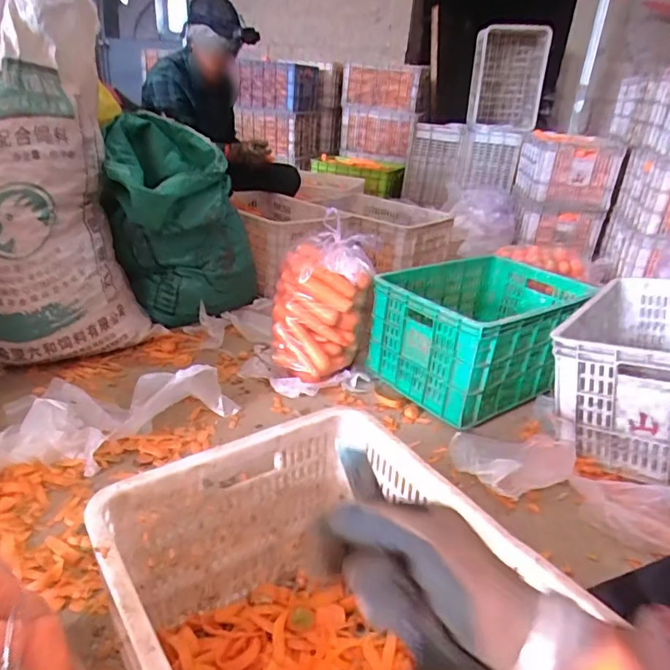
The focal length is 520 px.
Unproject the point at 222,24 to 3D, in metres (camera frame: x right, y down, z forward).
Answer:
(-0.388, -1.068, 1.789)

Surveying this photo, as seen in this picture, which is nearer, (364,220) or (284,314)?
(284,314)

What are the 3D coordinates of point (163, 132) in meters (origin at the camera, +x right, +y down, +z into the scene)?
(-0.501, -0.590, 1.515)

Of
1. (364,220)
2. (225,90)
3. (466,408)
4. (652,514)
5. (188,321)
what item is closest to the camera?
(652,514)

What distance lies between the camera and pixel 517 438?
112.4cm

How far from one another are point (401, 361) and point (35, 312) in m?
0.847

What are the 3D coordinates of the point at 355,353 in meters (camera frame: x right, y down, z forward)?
(0.049, 0.046, 1.274)

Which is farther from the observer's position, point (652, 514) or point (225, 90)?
point (225, 90)

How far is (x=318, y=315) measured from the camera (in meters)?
1.219

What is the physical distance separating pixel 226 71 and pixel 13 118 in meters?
0.931

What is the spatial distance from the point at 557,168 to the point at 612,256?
428 mm

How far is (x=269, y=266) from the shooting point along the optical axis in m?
1.686

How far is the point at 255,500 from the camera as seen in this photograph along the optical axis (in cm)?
67.6

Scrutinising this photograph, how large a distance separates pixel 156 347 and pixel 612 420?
109.9 centimetres

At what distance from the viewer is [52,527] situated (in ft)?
2.745

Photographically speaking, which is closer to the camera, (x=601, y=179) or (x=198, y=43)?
(x=198, y=43)

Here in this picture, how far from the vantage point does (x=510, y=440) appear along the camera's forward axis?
110.9 centimetres

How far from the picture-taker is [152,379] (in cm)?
116.5

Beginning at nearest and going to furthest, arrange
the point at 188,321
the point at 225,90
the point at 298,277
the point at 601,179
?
the point at 298,277, the point at 188,321, the point at 225,90, the point at 601,179

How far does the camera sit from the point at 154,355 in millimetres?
1370

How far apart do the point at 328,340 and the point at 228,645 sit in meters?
0.709

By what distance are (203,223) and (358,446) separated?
0.894m

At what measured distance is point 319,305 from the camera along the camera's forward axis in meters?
1.218
